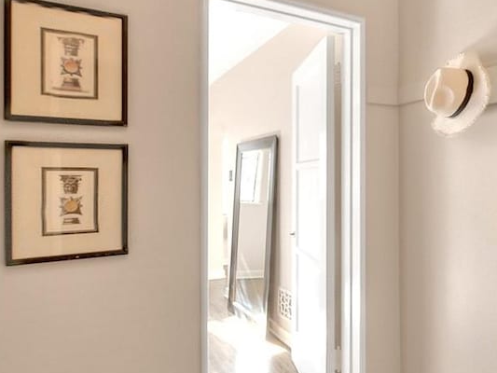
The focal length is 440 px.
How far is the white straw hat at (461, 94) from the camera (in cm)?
177.3
